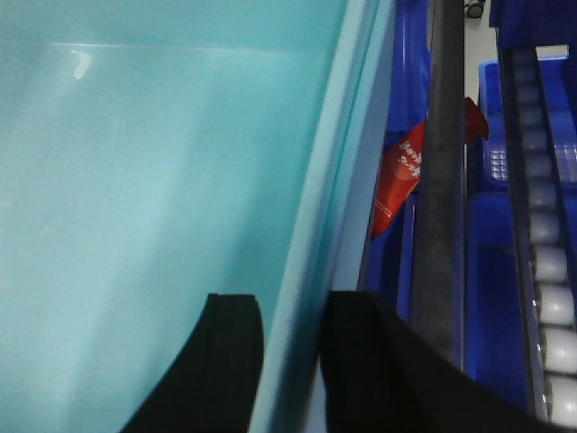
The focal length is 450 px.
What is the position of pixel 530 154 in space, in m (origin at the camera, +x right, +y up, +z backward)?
(0.235, 0.046, -0.437)

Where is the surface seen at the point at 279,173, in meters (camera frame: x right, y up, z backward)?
(-0.005, 0.015, -0.233)

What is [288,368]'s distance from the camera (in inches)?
4.20

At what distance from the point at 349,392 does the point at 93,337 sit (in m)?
0.16

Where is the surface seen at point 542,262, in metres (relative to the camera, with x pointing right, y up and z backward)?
(0.203, -0.049, -0.361)

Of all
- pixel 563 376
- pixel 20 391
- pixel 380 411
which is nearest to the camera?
pixel 380 411

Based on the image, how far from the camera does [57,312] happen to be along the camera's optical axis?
0.699ft

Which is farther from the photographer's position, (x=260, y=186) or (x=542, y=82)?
(x=542, y=82)

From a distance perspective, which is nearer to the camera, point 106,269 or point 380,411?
point 380,411

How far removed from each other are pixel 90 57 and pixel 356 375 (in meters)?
0.23

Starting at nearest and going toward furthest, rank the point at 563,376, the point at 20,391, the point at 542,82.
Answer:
the point at 20,391 < the point at 563,376 < the point at 542,82

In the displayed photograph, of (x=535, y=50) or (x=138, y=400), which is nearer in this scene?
(x=138, y=400)

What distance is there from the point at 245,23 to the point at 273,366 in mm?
192

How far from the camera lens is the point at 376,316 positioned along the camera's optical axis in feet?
0.33

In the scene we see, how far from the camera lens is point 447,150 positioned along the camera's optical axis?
1.321 feet

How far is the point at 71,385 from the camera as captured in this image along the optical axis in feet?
0.65

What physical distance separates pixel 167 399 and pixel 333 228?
0.220ft

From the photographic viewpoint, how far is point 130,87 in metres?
0.24

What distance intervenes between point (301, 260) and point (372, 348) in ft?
0.10

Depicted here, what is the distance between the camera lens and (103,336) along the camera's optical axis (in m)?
0.20

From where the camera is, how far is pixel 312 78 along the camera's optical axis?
0.26 m

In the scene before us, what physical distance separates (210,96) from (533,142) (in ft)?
1.18

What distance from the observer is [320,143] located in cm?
13.2
